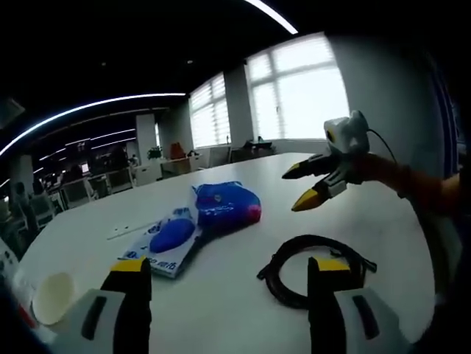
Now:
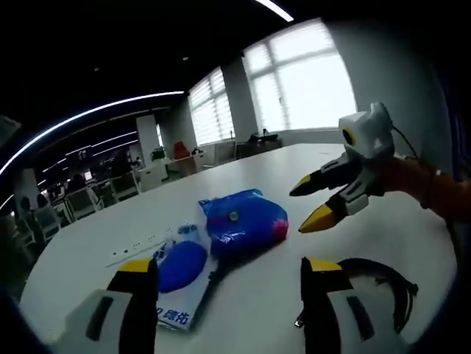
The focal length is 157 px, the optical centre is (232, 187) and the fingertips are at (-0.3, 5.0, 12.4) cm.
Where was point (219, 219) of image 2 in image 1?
[207, 199]
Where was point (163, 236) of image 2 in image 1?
[159, 218]
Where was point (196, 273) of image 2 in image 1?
[185, 239]
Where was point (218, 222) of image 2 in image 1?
[206, 201]
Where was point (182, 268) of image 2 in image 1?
[173, 236]
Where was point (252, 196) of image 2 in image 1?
[233, 185]
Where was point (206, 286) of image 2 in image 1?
[192, 244]
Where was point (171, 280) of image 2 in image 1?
[164, 244]
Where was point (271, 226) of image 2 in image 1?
[247, 208]
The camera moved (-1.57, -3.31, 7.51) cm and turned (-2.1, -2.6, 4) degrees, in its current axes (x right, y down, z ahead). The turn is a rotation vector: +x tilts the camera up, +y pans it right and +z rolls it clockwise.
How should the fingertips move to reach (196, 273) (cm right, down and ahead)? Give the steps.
Same point in image 1: (185, 239)
Lens distortion: too large to triangulate
Depth ≈ 18.9 cm
Right of the camera ≈ -4.9 cm
Down from the camera ≈ 11.7 cm
Offset = (right, down, depth) − fingertips = (-4.9, 11.7, 18.9) − (-0.3, 5.0, 12.4) = (-4.6, 6.7, 6.5) cm
Would closing now pinch that exact spot? no
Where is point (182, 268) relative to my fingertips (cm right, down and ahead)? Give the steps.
Same point in image 1: (173, 236)
Lens distortion: too large to triangulate
Depth ≈ 19.6 cm
Right of the camera ≈ -7.2 cm
Down from the camera ≈ 11.6 cm
Offset = (right, down, depth) − fingertips = (-7.2, 11.6, 19.6) − (-0.3, 5.0, 12.4) = (-6.9, 6.6, 7.2) cm
Would closing now pinch that exact spot? no
